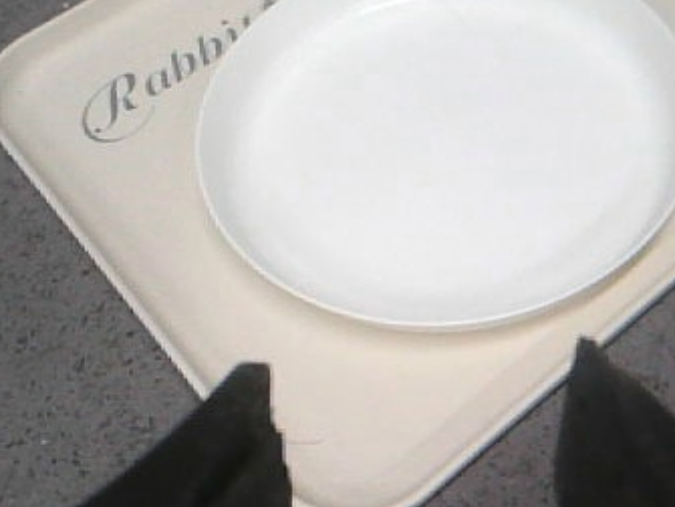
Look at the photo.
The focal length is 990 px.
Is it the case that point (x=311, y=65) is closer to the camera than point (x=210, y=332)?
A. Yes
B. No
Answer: B.
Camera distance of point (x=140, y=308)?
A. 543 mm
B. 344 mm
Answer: B.
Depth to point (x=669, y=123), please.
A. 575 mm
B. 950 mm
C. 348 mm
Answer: C.
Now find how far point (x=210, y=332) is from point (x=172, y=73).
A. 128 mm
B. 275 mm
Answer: A.
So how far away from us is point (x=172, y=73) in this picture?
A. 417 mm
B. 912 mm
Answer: A.
